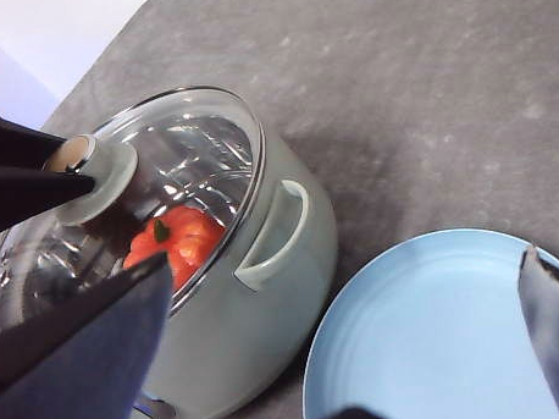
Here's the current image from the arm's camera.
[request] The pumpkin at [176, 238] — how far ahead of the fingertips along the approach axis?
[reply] About 241 mm, forward only.
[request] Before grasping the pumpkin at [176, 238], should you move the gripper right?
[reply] no
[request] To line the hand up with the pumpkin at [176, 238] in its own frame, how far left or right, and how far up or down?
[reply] Move 124 mm left and 128 mm down.
